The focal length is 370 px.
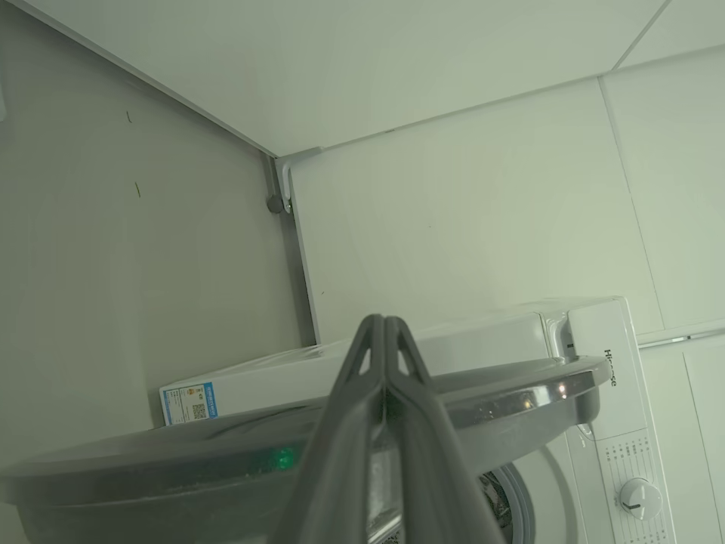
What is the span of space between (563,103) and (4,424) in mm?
1071

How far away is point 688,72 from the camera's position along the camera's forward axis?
681 millimetres

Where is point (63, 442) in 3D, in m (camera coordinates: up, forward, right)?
(-0.229, 0.511, -0.401)

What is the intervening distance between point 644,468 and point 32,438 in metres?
0.779

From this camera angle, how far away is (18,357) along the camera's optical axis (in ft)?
1.598

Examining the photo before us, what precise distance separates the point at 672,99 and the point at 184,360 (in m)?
1.135

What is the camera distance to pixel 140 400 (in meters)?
0.645

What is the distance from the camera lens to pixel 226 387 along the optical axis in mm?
606

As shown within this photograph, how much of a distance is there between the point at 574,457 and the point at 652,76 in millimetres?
772

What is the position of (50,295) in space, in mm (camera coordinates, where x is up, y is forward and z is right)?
(-33, 549, -447)

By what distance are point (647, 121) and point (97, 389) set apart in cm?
111.6

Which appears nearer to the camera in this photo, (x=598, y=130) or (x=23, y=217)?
(x=23, y=217)

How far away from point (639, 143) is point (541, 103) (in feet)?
0.711

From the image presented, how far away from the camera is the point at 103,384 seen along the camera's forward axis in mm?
590

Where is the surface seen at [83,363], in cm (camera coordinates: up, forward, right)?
(-13.6, 56.8, -41.3)

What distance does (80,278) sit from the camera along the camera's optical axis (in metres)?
0.599

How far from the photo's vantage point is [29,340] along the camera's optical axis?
506 millimetres

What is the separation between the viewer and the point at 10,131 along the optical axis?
54.2 cm

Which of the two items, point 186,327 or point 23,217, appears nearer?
point 23,217

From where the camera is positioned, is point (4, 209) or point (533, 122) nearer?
point (4, 209)

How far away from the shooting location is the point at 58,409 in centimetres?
51.8
